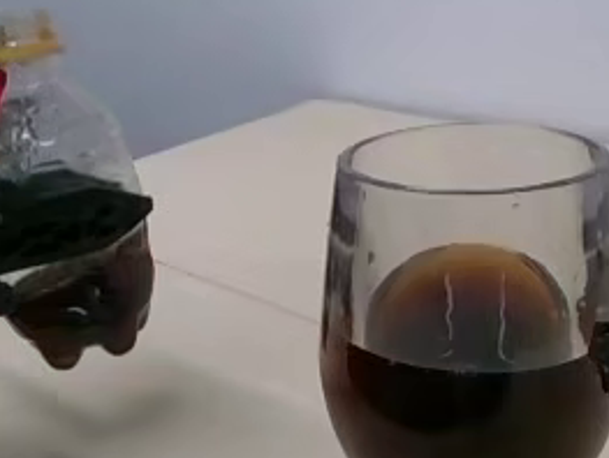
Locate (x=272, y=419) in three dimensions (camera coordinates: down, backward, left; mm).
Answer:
(89, -421, 15)

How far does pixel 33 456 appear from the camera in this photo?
0.39m

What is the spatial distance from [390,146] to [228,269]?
0.36m

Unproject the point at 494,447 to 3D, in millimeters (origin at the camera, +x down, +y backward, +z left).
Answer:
(46, -195, -40)

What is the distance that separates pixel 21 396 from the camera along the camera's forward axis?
44.3cm

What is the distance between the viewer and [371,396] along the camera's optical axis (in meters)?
0.20

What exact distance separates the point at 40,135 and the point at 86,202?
33mm

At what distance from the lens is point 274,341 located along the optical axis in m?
0.49

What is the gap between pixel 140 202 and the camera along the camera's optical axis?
37.0 centimetres

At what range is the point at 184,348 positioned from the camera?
19.18 inches

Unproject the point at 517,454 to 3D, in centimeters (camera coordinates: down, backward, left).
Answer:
(4.8, -19.6, -4.4)

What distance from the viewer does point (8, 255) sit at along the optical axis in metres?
0.35

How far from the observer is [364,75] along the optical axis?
0.94 meters

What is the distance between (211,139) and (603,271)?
65.8cm

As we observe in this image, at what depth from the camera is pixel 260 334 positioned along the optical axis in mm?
499
